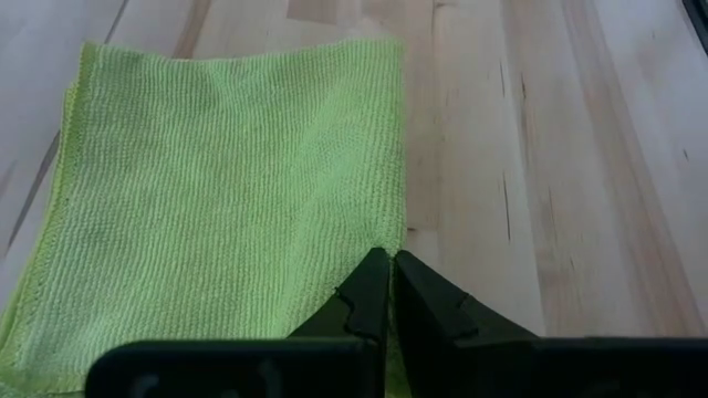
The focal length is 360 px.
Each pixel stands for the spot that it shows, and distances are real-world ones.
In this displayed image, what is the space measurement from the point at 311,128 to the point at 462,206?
3.08 inches

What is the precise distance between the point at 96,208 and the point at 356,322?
128 mm

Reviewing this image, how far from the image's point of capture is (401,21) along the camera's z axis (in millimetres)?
214

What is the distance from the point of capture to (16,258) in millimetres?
138

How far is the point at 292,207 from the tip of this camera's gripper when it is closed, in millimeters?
53

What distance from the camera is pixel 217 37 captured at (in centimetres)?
19.3

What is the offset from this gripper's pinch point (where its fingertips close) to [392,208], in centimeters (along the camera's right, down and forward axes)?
(0.1, -1.7, 0.3)

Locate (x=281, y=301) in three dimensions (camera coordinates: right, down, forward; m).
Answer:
(-0.027, 0.036, 0.129)

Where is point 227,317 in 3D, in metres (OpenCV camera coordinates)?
(-0.047, 0.042, 0.128)

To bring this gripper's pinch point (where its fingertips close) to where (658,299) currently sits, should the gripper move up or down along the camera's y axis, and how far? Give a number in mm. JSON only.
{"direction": "down", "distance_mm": 25}

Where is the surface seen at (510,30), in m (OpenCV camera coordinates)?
(0.096, -0.108, 0.222)

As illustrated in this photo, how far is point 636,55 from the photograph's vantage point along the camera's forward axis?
225 mm

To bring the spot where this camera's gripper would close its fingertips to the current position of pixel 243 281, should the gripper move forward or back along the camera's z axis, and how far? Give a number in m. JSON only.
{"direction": "forward", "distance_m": 0.024}

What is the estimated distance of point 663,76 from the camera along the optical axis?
0.220 meters

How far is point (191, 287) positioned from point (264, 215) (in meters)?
0.038

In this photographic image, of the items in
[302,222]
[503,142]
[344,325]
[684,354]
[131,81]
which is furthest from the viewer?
[503,142]

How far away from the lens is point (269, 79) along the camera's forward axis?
165mm

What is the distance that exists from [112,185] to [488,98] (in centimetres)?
18.6

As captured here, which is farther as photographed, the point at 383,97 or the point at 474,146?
the point at 474,146

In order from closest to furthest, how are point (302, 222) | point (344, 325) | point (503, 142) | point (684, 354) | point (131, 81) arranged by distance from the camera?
point (684, 354)
point (344, 325)
point (302, 222)
point (131, 81)
point (503, 142)

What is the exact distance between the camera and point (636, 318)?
155 millimetres

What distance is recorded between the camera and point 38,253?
5.09 inches

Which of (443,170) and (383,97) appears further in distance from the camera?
(443,170)

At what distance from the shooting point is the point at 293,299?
11.8 centimetres

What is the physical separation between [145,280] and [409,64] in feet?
0.546

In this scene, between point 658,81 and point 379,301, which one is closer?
point 379,301

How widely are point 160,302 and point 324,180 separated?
2.89 inches
